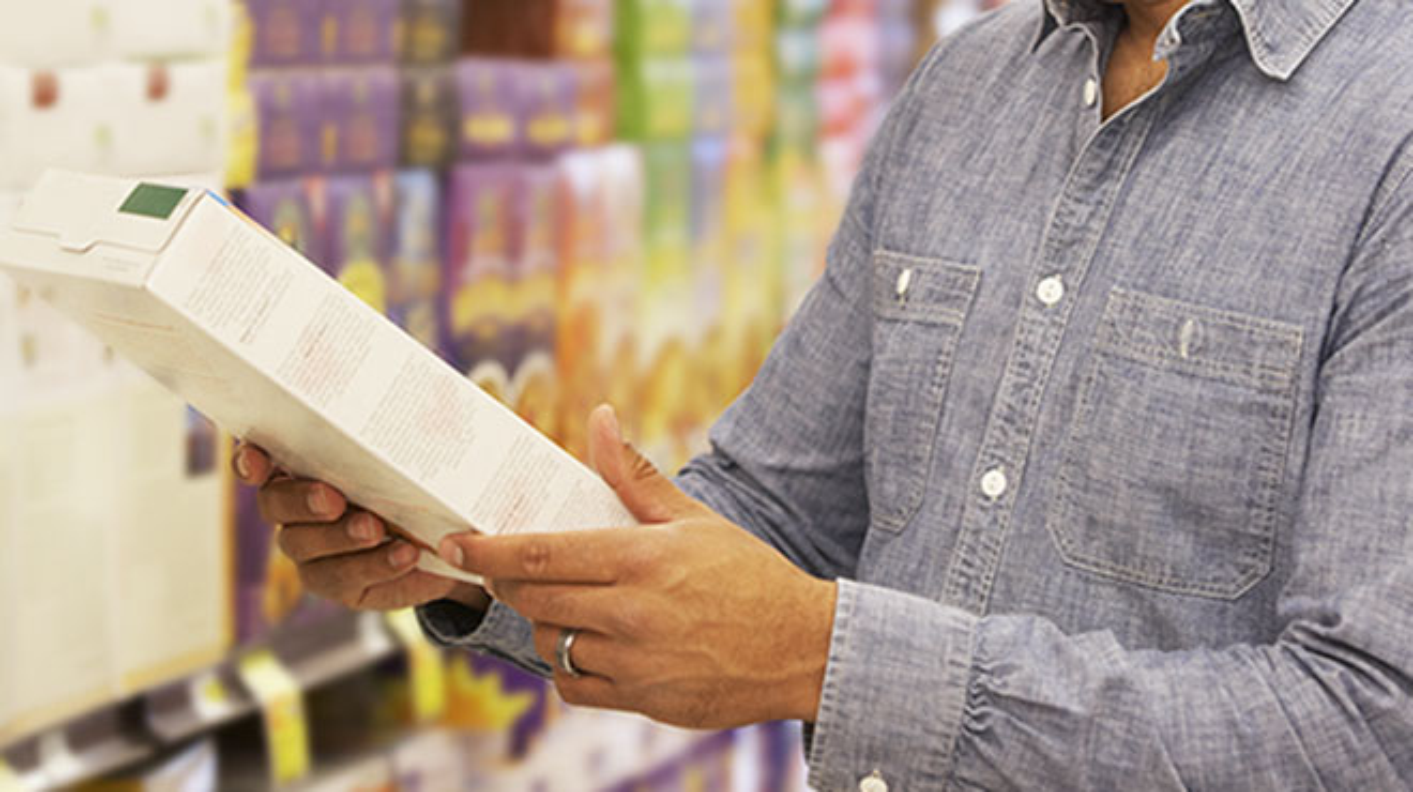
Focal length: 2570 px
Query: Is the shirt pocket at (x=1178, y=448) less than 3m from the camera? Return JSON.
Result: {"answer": true}
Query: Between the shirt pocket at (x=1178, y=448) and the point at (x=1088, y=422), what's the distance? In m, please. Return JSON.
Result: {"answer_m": 0.05}
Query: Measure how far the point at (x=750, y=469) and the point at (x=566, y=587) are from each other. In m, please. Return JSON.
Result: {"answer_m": 0.29}
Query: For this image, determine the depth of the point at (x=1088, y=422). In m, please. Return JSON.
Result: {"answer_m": 1.30}
